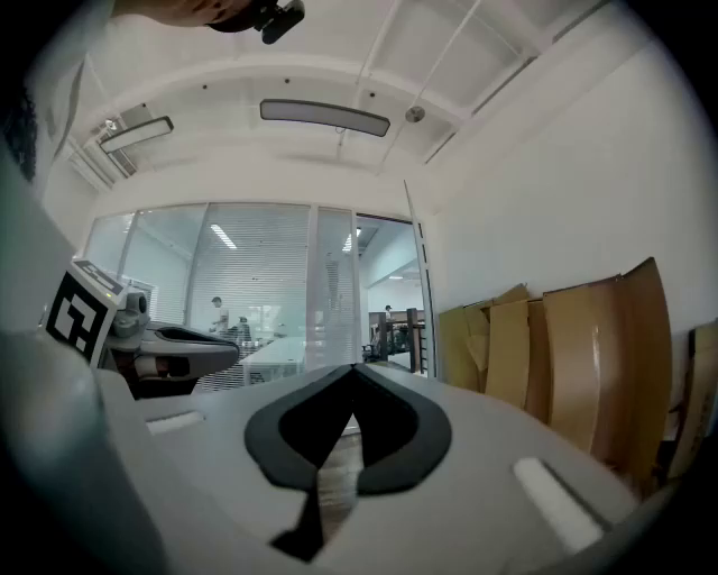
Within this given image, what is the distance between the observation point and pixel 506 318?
36.65 inches

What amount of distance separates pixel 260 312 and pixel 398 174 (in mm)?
2304

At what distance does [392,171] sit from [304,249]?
1607 millimetres

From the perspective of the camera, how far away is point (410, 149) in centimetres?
213.9

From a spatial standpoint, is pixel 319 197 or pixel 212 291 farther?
pixel 319 197

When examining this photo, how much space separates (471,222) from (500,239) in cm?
40.1

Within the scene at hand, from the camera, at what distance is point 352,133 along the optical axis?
6.321 feet

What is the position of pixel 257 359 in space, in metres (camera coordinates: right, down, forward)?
(-0.809, 0.633, 1.170)

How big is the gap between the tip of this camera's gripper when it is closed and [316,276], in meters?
1.407

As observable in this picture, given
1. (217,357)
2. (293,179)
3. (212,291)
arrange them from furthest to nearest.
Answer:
(293,179) → (212,291) → (217,357)

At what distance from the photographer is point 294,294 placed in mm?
1365

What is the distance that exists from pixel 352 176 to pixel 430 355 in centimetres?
218.7

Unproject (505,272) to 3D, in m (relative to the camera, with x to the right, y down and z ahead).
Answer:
(1.240, -0.076, 1.152)

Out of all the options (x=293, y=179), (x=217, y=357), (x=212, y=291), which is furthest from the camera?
(x=293, y=179)

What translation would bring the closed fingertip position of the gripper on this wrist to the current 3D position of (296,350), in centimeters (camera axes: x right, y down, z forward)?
(-49.5, 51.8, 117.3)

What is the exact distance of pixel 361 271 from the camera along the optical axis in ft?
5.347

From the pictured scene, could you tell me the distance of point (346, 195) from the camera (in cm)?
171.2

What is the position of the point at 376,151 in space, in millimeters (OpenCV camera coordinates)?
(257, -1814, 2000)

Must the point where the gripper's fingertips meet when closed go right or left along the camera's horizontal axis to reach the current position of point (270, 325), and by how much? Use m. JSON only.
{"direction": "left", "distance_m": 0.700}

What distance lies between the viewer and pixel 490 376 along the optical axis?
88.2cm

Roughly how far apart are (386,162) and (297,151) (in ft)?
3.818

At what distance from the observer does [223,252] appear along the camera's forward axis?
1.235 meters

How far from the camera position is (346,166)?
179.5 cm

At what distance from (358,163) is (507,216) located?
1.743 m

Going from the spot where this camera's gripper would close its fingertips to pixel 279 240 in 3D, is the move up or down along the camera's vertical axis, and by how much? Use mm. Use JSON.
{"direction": "up", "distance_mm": 416}

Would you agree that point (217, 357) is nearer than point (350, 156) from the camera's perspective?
Yes

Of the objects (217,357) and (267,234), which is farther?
(267,234)
